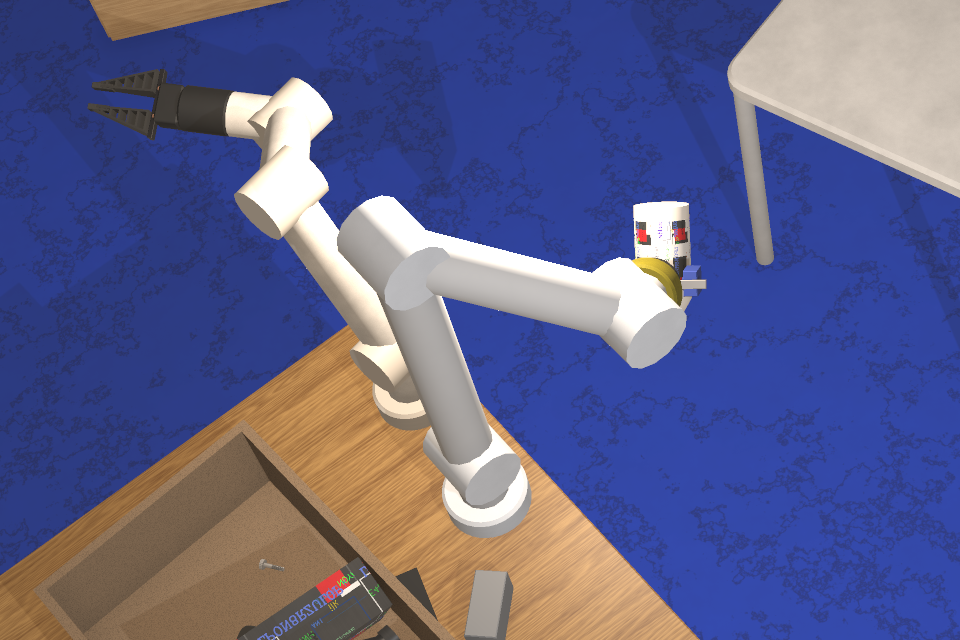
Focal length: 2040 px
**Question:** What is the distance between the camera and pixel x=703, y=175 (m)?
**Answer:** 3.41m

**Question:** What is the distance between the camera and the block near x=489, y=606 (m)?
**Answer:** 2.23m

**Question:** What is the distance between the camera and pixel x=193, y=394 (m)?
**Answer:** 3.37m

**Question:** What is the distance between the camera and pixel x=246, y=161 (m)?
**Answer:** 3.62m

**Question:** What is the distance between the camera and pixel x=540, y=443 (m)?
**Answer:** 3.19m

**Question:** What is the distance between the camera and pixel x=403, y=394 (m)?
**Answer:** 2.38m

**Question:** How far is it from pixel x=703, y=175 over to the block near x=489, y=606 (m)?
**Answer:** 1.36m

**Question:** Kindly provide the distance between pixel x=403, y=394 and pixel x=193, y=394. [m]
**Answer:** 1.06m

